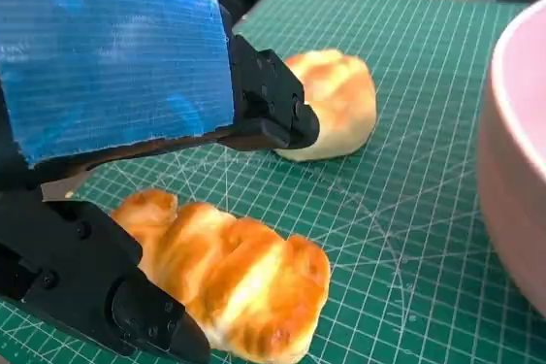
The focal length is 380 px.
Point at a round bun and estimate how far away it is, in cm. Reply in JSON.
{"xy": [338, 102], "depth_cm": 22.3}
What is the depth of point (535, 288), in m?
0.13
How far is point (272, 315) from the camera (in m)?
0.14
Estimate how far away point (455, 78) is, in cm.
28.5
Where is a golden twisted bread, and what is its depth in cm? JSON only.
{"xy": [231, 281], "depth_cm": 14.7}
